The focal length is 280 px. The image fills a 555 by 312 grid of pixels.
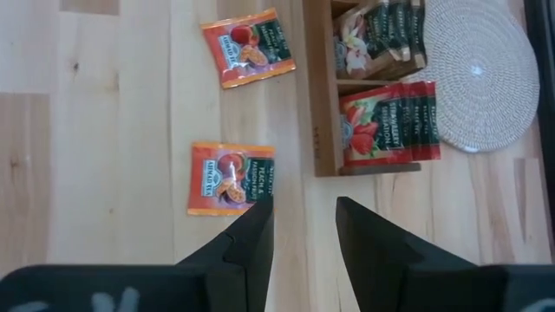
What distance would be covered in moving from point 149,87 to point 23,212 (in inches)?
5.53

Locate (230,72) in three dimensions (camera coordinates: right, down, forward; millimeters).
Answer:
(-45, -81, 265)

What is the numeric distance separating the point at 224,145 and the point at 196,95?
2.08 inches

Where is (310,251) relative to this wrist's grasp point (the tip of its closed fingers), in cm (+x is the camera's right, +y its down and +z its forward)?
(2.1, 7.2, 16.3)

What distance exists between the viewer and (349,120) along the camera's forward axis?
0.255m

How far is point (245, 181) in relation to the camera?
25.9cm

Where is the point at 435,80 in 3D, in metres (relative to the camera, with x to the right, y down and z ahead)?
(0.179, -0.089, 0.316)

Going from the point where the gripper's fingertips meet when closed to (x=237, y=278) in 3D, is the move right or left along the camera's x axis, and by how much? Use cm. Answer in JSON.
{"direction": "left", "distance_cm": 1.8}

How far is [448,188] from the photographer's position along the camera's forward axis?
1.038ft

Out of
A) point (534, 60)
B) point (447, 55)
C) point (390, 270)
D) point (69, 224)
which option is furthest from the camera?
point (534, 60)

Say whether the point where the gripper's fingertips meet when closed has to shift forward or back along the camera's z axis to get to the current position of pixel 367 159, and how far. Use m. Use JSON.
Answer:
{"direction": "forward", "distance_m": 0.137}

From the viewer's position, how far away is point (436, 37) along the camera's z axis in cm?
32.2

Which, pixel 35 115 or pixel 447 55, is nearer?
pixel 35 115

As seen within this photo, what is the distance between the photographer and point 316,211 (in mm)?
277

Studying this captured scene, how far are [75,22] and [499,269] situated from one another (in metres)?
0.319

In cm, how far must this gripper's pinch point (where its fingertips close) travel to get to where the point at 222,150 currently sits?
16.2

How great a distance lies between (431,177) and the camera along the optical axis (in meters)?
0.312

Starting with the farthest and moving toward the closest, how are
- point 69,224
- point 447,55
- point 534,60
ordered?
1. point 534,60
2. point 447,55
3. point 69,224

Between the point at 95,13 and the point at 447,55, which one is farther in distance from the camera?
the point at 447,55

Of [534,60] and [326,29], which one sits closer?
[326,29]

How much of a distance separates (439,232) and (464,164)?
0.086m

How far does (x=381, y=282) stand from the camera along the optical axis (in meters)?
0.070

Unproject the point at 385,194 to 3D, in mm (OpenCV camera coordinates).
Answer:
(114, 39, 297)

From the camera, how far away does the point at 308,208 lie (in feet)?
0.904

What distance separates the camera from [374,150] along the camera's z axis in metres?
0.241

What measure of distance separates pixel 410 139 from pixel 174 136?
0.204 m

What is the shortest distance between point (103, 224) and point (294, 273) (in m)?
0.174
